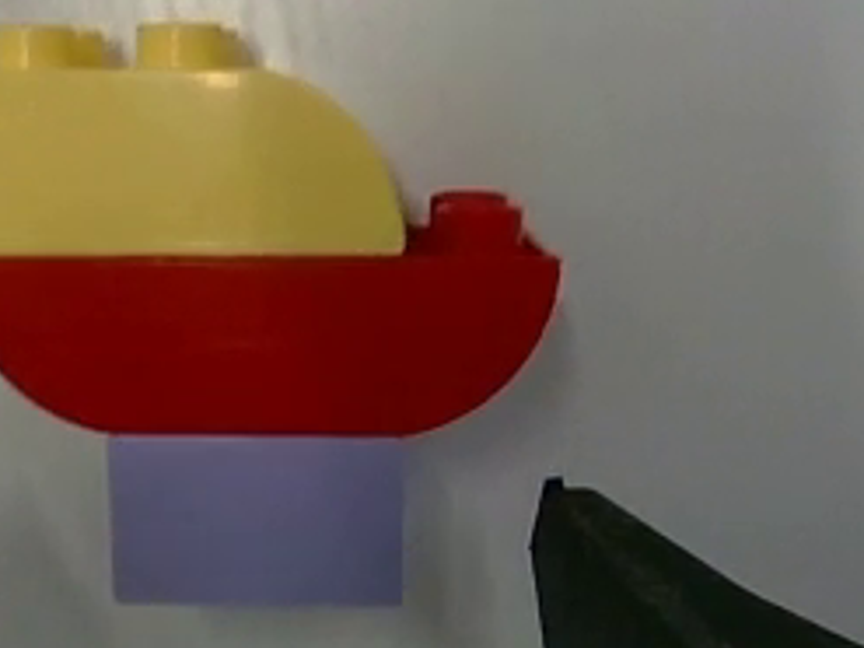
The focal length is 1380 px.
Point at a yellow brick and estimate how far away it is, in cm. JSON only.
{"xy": [106, 166], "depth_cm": 14.2}
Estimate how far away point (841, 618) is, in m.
0.175
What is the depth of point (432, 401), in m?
0.145
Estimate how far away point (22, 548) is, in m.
0.182
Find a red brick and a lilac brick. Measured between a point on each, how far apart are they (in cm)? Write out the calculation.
Red brick: pixel (257, 327), depth ≈ 14.5 cm
Lilac brick: pixel (257, 523), depth ≈ 14.9 cm
Difference in the image plane ≈ 2.1 cm
Depth difference = 14.9 − 14.5 = 0.4 cm
Total distance = √(difference in the image plane² + depth difference²) = √(2.1² + 0.4²) = 2.1 cm
